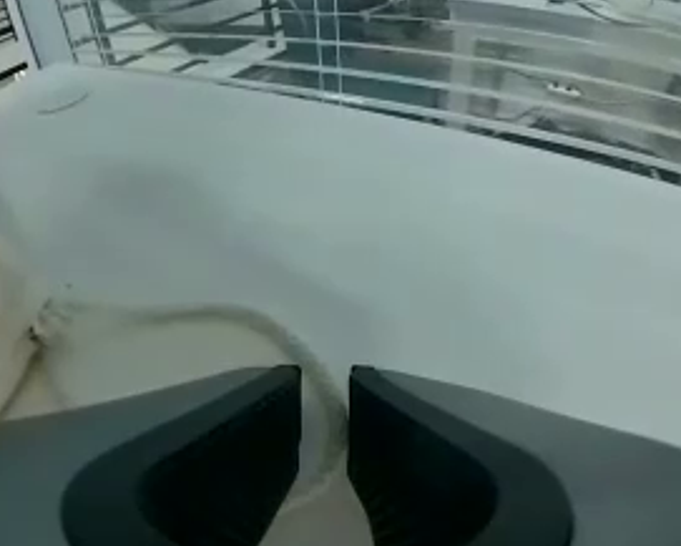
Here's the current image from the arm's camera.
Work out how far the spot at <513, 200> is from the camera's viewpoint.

Approximately 0.20 m.

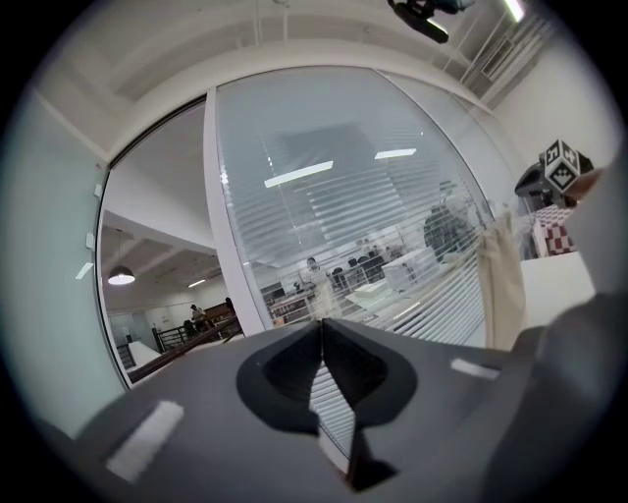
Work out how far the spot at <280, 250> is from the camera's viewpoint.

Approximately 0.38 m.

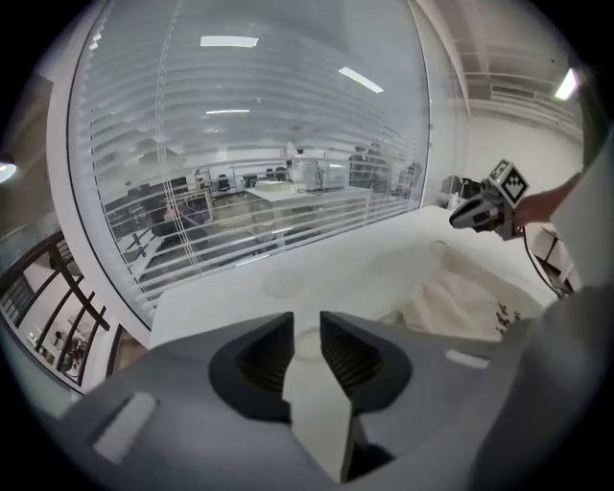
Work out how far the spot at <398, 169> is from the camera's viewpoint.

Approximately 0.43 m.

